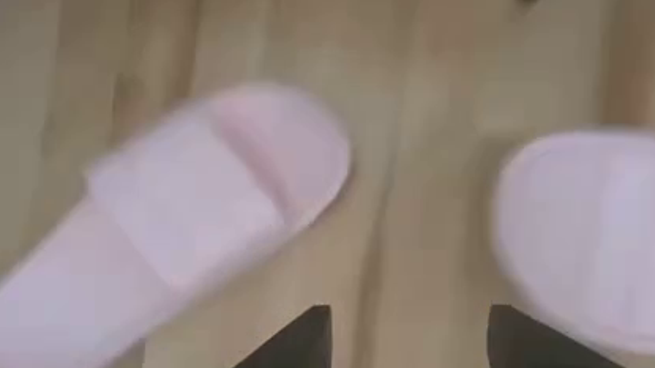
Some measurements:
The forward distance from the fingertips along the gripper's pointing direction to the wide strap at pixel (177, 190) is 17 centimeters.
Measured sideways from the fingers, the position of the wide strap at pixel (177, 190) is 11 centimeters left.
